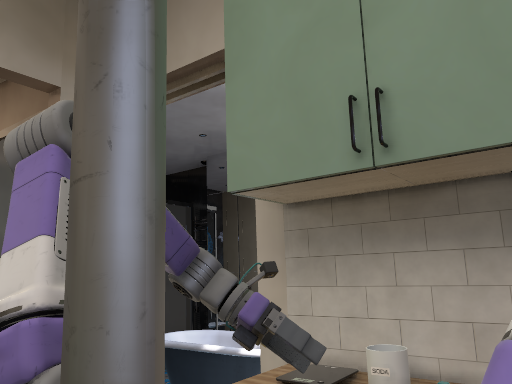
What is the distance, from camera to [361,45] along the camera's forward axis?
1.118 meters

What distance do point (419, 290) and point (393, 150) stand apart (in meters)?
0.477

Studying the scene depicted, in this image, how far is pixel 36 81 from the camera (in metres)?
2.142

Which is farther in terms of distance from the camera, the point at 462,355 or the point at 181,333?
the point at 181,333

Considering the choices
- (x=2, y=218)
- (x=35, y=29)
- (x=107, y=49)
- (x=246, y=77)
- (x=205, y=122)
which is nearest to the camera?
(x=107, y=49)

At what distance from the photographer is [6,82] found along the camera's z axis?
10.673 ft

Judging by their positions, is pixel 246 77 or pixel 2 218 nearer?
pixel 246 77

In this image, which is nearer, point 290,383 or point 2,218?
point 290,383

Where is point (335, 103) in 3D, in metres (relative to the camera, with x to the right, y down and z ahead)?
(0.213, -0.237, 1.143)

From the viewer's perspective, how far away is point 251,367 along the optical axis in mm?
3598

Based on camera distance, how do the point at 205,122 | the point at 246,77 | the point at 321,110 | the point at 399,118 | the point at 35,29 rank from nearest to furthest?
1. the point at 399,118
2. the point at 321,110
3. the point at 246,77
4. the point at 35,29
5. the point at 205,122

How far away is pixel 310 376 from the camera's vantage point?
1.216 metres

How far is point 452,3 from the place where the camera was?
0.991 m

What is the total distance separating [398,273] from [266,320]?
0.800m

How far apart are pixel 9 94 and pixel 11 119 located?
8.76 inches

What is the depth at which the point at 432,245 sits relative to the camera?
125.3cm

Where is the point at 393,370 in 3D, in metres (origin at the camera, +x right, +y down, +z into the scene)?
(0.357, 0.463, 1.106)

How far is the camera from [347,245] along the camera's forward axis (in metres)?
1.413

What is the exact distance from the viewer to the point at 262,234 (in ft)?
5.351

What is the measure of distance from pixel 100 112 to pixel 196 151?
17.802 feet

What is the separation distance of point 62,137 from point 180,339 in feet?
15.169

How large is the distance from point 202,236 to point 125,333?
6.074m

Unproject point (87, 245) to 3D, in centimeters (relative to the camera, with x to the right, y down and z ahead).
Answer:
(-8.4, 2.7, 21.2)
